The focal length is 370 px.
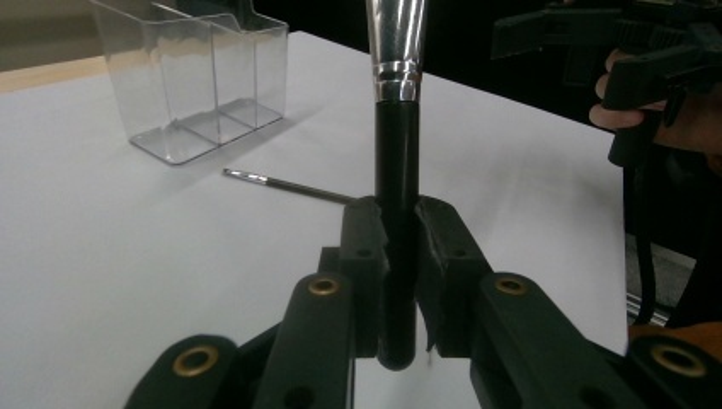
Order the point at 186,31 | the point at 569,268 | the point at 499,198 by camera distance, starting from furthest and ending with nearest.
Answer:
the point at 499,198
the point at 569,268
the point at 186,31

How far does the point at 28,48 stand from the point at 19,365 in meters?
1.510

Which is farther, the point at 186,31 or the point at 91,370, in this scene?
the point at 186,31

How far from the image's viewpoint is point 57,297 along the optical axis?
0.173 meters

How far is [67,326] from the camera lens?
6.42 inches

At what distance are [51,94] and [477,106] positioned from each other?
1.433 ft

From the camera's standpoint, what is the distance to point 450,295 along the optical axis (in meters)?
0.070

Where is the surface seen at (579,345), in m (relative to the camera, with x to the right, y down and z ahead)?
(0.030, 0.019, 0.050)

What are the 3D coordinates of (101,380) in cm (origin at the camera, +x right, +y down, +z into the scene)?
(-10.4, 7.1, 14.8)

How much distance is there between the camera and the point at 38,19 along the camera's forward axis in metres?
1.172

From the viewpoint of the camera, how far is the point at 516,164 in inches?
13.93

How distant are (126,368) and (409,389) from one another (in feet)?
0.399

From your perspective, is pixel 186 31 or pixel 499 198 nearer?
pixel 186 31

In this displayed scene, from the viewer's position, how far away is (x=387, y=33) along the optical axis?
0.077 meters

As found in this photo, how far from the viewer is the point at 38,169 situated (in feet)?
0.788

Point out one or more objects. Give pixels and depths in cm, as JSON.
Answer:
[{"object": "silver metal collar", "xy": [397, 82], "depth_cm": 7.7}]

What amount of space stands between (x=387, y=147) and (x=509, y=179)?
280mm

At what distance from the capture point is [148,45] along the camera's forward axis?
0.216 m
